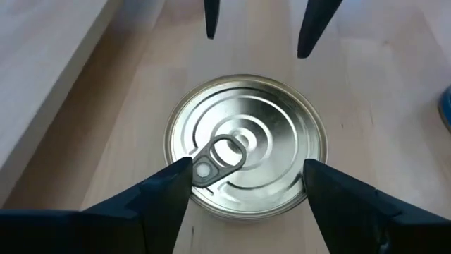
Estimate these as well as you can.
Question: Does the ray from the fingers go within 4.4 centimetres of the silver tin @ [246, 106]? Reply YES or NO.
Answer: YES

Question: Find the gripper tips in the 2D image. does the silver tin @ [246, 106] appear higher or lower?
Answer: Higher

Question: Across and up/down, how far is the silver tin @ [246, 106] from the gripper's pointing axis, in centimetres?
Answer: Right by 0.1 centimetres, up by 2.4 centimetres

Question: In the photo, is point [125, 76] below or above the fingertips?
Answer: Above

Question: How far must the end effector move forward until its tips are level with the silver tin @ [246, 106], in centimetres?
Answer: Roughly 2.9 centimetres

